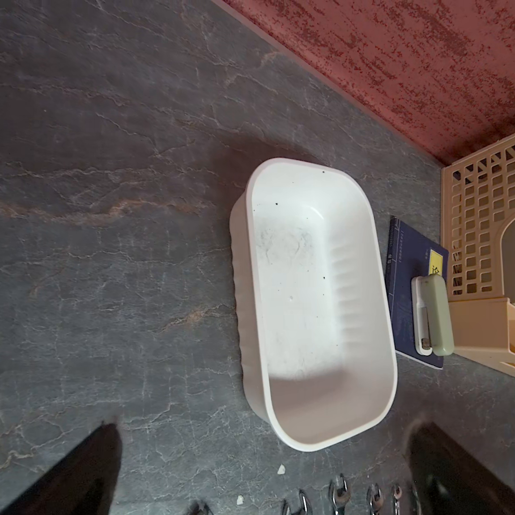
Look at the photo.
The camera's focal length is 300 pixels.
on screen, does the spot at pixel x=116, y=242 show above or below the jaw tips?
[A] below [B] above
B
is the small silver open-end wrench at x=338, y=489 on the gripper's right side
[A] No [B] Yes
B
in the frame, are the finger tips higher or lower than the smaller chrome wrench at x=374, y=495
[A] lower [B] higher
B
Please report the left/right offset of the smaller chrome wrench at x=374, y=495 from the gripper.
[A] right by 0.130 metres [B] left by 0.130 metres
A
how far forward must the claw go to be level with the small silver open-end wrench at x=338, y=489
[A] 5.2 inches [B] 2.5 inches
A
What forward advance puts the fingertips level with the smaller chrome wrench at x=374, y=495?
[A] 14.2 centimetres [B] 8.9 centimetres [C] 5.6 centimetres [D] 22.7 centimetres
A
